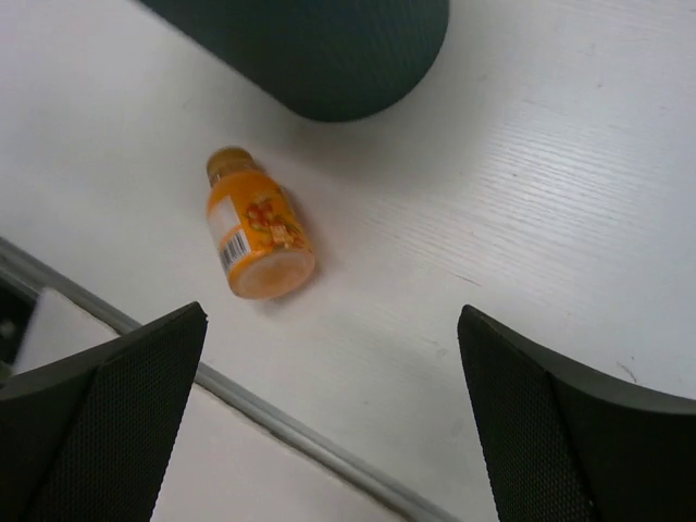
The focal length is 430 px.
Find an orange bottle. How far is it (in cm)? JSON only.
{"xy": [264, 249], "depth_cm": 27.6}
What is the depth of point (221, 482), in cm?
35.0
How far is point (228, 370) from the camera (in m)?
0.36
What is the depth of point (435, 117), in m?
0.32
